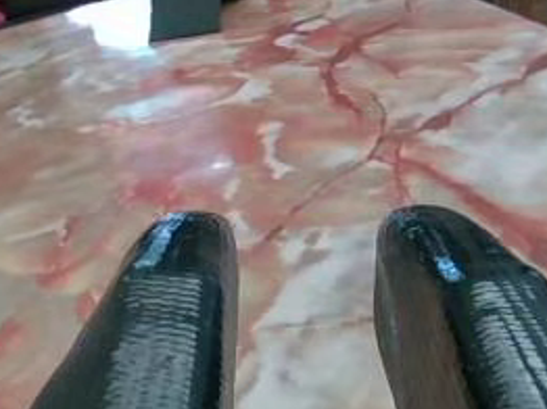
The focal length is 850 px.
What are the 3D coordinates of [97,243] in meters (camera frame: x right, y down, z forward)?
(-0.086, 0.018, 0.406)

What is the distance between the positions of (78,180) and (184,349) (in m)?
0.425

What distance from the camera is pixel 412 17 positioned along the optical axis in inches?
24.41

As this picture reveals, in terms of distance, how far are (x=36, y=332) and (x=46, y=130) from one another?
9.83 inches

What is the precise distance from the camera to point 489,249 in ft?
0.270

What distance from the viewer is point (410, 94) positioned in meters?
0.489

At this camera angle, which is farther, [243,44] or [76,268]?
[243,44]

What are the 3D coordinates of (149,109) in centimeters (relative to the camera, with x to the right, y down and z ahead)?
(-8.5, -6.5, 56.2)

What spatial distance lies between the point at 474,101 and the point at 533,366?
413mm

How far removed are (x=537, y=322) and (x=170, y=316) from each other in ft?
0.099

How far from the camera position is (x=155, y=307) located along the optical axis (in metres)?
0.071

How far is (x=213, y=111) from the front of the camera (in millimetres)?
531

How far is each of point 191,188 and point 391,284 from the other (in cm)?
34.5

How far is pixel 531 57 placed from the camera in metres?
0.501

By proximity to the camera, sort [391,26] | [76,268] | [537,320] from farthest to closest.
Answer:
[391,26], [76,268], [537,320]

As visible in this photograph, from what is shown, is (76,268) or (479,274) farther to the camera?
(76,268)

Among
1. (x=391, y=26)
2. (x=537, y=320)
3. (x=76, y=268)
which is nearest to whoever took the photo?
(x=537, y=320)

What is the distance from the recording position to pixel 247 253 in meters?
0.368

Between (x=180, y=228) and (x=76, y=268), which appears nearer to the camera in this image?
(x=180, y=228)

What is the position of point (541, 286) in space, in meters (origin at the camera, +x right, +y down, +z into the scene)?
(0.023, 0.007, 0.075)

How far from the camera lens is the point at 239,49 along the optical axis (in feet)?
2.097

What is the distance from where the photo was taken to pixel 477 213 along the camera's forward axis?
360 millimetres

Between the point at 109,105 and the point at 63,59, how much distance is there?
0.526 ft
